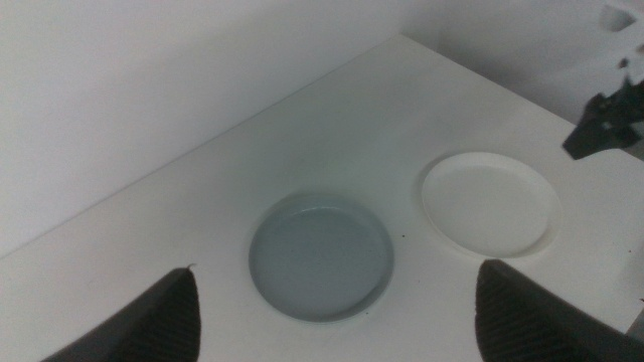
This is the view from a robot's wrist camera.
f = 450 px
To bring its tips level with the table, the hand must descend 40.8 centimeters.
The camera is 51.7 centimeters above the table.
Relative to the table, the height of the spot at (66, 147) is 11.6 centimeters.
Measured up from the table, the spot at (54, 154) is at 11.5 centimeters.
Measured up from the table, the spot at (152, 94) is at 12.9 centimeters.
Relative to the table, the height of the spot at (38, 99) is 19.3 centimeters.
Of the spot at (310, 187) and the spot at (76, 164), the spot at (76, 164) is higher.
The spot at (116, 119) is 11.9 centimeters above the table.
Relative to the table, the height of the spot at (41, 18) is 27.6 centimeters.
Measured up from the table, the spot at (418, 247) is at 0.0 centimeters.
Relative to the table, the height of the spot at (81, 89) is 18.1 centimeters.
